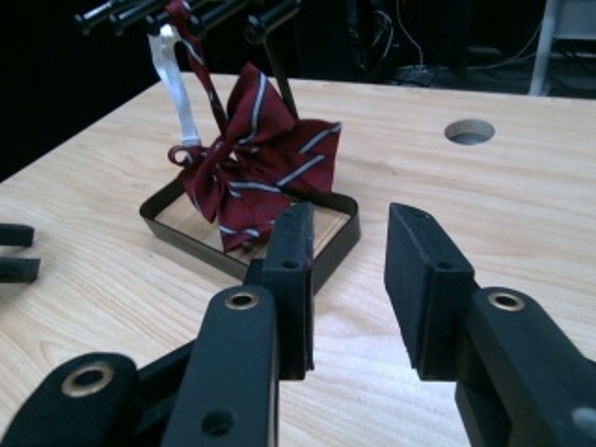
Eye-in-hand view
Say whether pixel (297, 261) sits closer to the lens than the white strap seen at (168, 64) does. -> yes
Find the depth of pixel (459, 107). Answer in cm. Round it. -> 45 centimeters
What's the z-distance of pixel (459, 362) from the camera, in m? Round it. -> 0.08 meters
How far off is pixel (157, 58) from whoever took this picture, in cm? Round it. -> 30 centimeters
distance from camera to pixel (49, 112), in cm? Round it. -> 100 centimeters
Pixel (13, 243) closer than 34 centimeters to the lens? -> no
